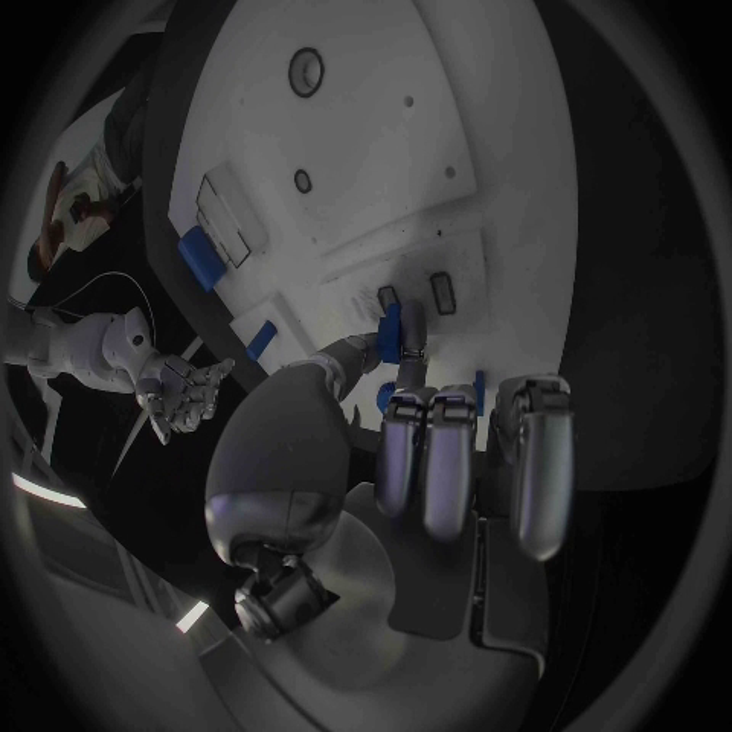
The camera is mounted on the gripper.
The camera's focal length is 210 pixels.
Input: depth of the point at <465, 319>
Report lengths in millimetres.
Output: 118
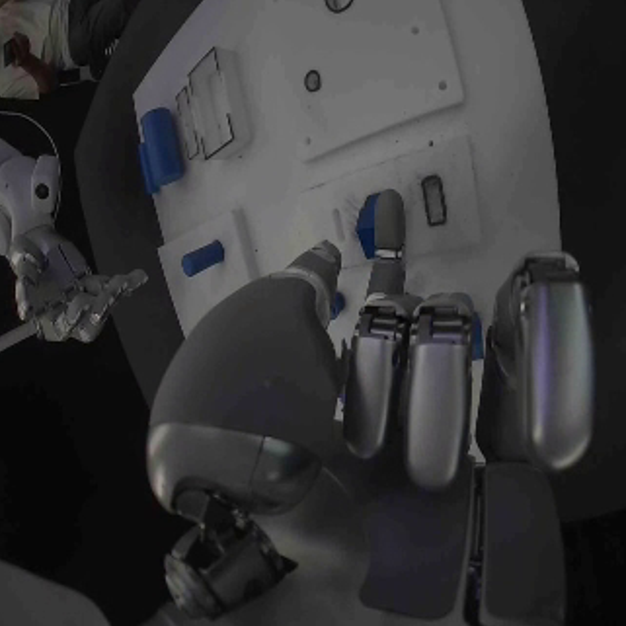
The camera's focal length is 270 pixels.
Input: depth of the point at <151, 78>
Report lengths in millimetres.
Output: 223
